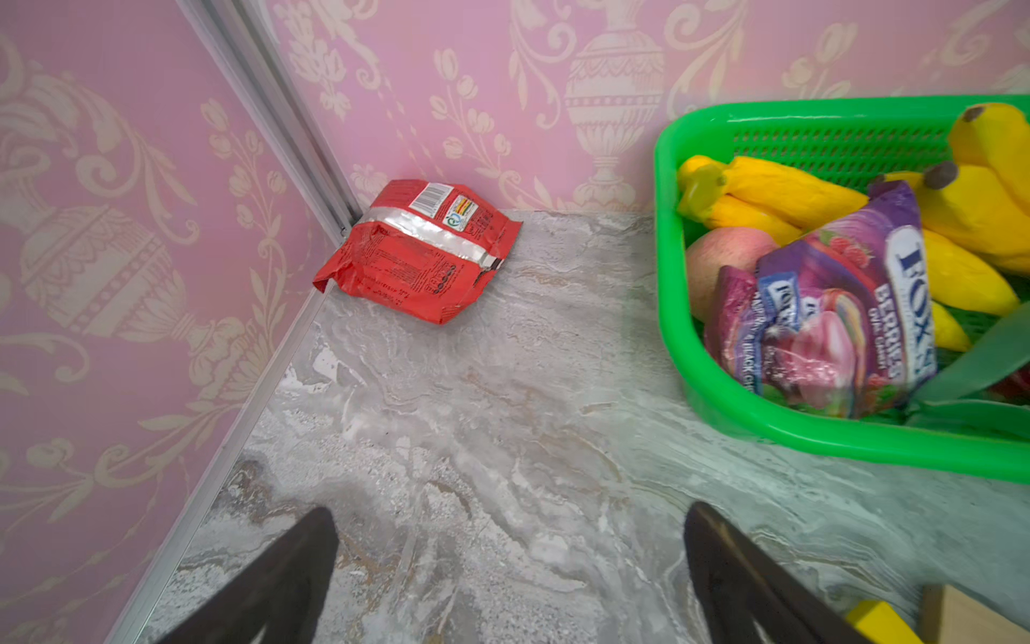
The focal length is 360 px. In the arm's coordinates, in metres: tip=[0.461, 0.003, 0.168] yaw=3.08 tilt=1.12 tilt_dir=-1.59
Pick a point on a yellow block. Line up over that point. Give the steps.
Yellow block: at (874, 618)
Spot straight below the gripper: (535, 569)
Gap right in the image ≈ 0.168 m
Gap up in the image ≈ -0.022 m
Image right, in the arm's axes = (cos(yaw), sin(yaw)) = (cos(3.08), sin(3.08)) = (-0.998, 0.062)
Image up, in the arm's axes = (-sin(yaw), cos(yaw)) = (-0.062, -0.998)
Move = gap right * image right + gap up * image up = 0.168 * (-0.998, 0.062) + (-0.022) * (-0.062, -0.998) = (-0.166, 0.032) m
New position = tip + move = (0.461, 0.003) + (-0.166, 0.032) = (0.295, 0.035) m
Distance to move = sqrt((-0.166)^2 + 0.032^2) = 0.169 m
Lined up before moving (within 0.02 m)? 0.169 >= 0.02, so no
